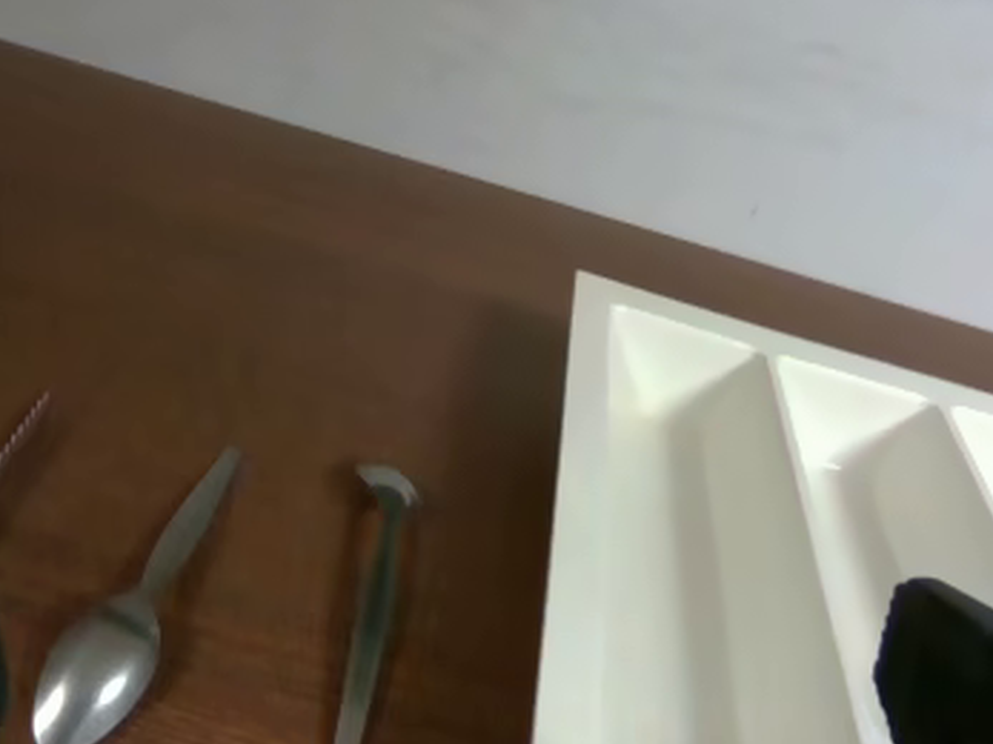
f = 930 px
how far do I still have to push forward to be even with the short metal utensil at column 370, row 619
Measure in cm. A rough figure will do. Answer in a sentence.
The forward distance from the fingertips along the gripper's pointing direction to the short metal utensil at column 370, row 619 is 16 cm.
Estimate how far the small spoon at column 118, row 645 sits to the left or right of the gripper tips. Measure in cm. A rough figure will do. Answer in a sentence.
The side offset from the fingertips to the small spoon at column 118, row 645 works out to 9 cm to the left.
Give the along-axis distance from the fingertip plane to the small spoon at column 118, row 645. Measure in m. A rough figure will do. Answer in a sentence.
Looking down the gripper's axis, the fingertips are behind the small spoon at column 118, row 645 by 0.12 m.
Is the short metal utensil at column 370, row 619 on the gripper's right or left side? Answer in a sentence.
The short metal utensil at column 370, row 619 lies to the gripper's left.
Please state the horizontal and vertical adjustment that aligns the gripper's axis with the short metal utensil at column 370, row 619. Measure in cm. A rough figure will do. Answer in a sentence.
The alignment correction needed for the short metal utensil at column 370, row 619 in the end effector's frame is 3 cm to the left and 15 cm down.
